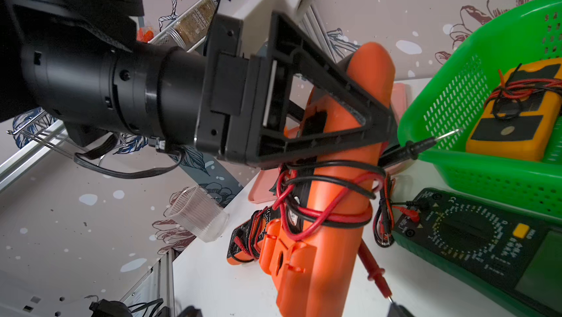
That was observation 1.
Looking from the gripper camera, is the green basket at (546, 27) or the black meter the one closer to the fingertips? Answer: black meter
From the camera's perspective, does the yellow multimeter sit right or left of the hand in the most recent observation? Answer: right
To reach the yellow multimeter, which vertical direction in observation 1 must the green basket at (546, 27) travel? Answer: down
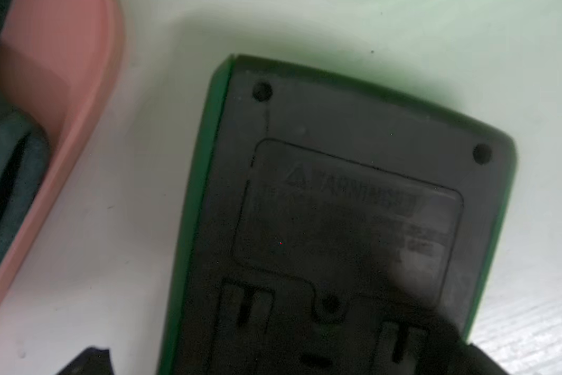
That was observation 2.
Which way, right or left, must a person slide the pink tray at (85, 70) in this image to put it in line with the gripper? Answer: right
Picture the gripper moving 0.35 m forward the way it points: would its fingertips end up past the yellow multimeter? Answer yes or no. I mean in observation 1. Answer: yes
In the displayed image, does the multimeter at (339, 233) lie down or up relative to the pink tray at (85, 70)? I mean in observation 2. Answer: down
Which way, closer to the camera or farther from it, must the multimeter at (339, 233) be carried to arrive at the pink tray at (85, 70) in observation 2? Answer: farther
